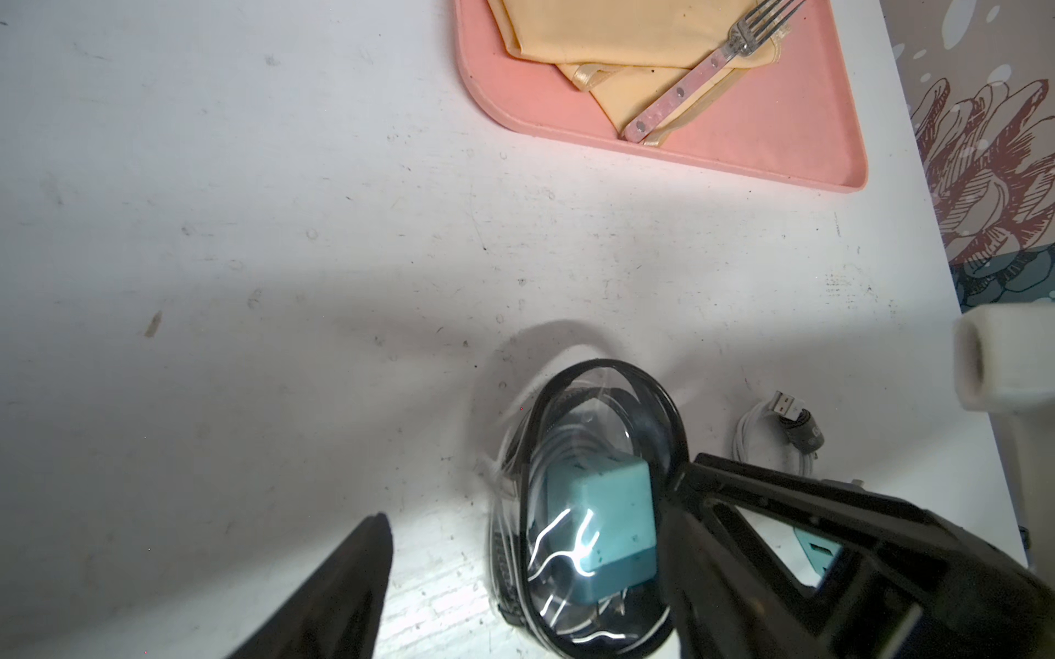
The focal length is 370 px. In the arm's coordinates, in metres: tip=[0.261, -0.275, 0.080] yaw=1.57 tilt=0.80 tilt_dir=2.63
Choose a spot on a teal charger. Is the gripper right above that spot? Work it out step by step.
Teal charger: pixel (604, 512)
Where the gripper would land: (452, 484)
Error right in the picture ≈ 0.050 m
Error up in the picture ≈ -0.009 m
Picture right, in the arm's axes = (cos(yaw), sin(yaw)) = (cos(1.57), sin(1.57)) = (0.001, 1.000)
Picture up, in the arm's axes = (-sin(yaw), cos(yaw)) = (-1.000, 0.001)
Move = error right × picture right + error up × picture up = 0.050 × (0.001, 1.000) + (-0.009) × (-1.000, 0.001) = (0.009, 0.050) m
New position = tip + move = (0.261, -0.275) + (0.009, 0.050) = (0.270, -0.225) m
Length of the move = √(0.009² + 0.050²) = 0.051 m
Lined up (within 0.02 m)? 0.051 ≥ 0.02, so no
